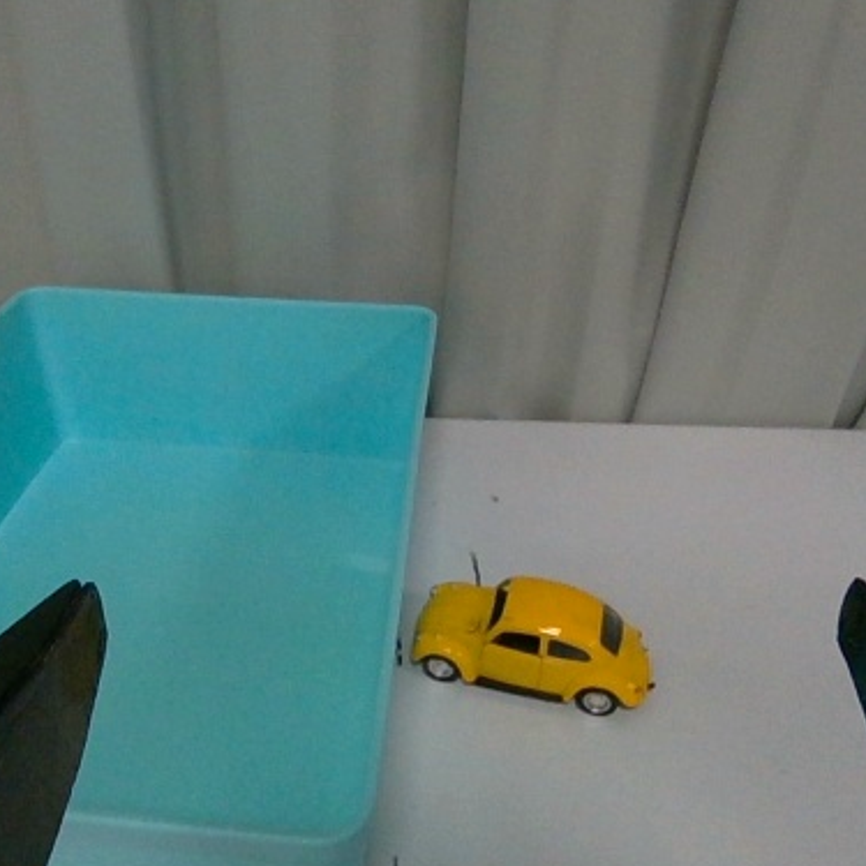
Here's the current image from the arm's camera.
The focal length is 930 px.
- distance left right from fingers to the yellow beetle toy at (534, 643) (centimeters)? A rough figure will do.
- Around 6 centimeters right.
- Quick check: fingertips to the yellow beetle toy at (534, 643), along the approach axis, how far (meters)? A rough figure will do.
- About 0.21 meters, forward only.
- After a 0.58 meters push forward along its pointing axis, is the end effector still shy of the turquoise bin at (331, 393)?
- Nope
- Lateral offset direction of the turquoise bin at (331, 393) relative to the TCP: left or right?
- Left, judging by the image.
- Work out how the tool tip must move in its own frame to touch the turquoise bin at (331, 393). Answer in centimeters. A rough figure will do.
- Shift 3 centimeters left, 20 centimeters down and 39 centimeters forward.
